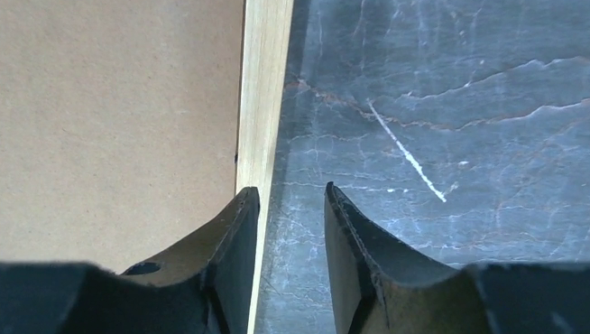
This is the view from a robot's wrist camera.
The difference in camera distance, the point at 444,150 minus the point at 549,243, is -0.03 metres.
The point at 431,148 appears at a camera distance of 0.17 metres.
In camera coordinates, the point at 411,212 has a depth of 0.20 metres.
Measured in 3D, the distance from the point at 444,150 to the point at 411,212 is 0.04 metres.
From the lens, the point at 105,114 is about 0.16 metres away.
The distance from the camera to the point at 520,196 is 0.19 metres.
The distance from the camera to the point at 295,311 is 0.25 metres.
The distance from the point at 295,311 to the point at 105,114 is 0.17 metres.
